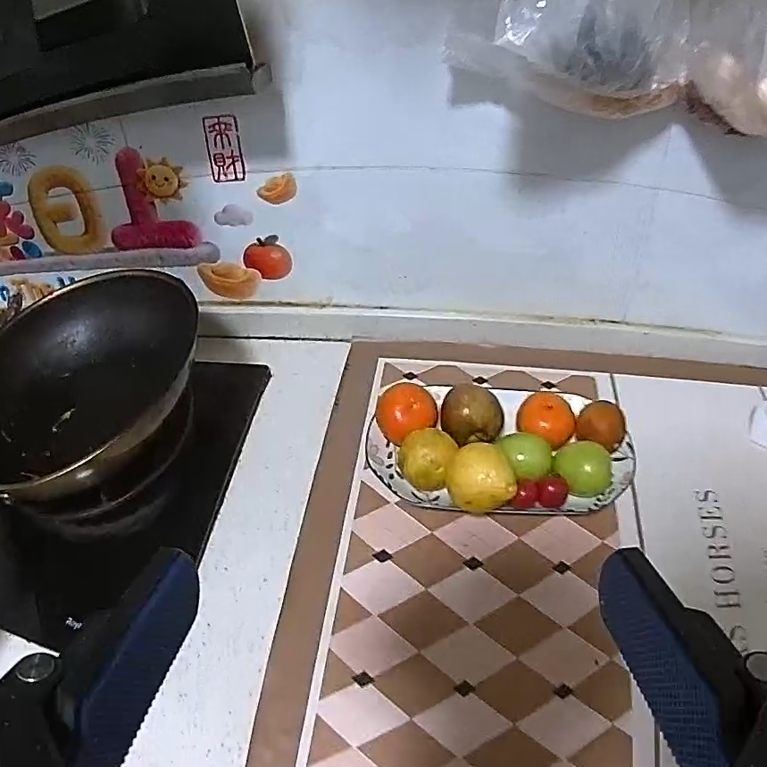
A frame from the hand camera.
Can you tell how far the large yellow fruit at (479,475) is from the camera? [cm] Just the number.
46
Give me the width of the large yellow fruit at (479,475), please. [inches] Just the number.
2
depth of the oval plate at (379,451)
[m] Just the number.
0.55
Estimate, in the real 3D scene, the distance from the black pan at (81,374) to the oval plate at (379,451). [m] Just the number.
0.37
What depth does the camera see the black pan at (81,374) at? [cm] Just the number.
58
